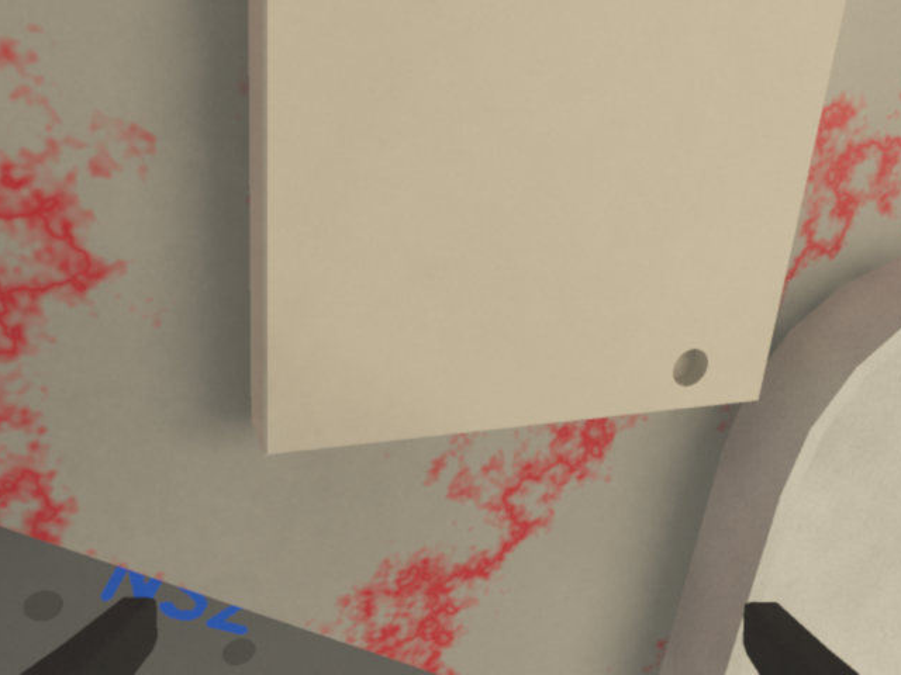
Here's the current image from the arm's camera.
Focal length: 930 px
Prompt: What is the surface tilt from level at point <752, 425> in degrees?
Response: 90

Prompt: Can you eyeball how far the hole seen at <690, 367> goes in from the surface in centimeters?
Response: 0.4

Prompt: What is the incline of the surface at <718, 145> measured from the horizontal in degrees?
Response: 0

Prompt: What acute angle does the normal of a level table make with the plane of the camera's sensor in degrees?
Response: 59

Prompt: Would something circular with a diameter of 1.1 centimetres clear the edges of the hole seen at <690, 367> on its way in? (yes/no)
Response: no

